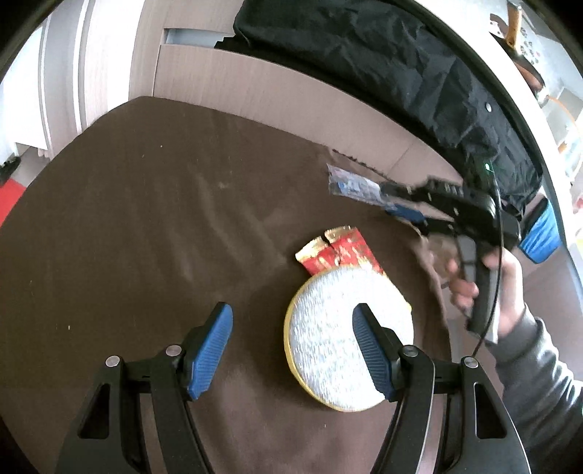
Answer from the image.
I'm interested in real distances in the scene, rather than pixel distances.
Operator: What's the as-the-crow-flies distance from the point at [253, 281] to the point at [222, 111]? Round it. Reply in plain English.
Robot: The vector from the point at [253, 281] to the point at [222, 111] has a length of 11 inches.
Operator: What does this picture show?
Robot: A brown surface holds a round white item with a gold rim and a red-and-gold packet, while a person's hand at the right holds a black gripper with a clear packet at its tip.
Operator: Please tell me the depth of the point at [385, 318] as seen from the camera. Round it. Reply in plain English.
Robot: Looking through the camera, the point at [385, 318] is about 6 inches away.
Operator: How far does the point at [191, 346] sit from the point at [349, 229]? Round it. Reply in plain English.
Robot: In the real scene, the point at [349, 229] and the point at [191, 346] are separated by 7 inches, point to point.
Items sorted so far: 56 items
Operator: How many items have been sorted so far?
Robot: So far, 56 items have been sorted.
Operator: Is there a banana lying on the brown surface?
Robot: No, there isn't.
Operator: What's the spatial distance between the brown mat at [146, 219] and the point at [385, 318]? Round it. Reply in plain English.
Robot: Straight-line distance, the brown mat at [146, 219] to the point at [385, 318]: 8 inches.
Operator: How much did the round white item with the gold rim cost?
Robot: Can't tell from the photo.
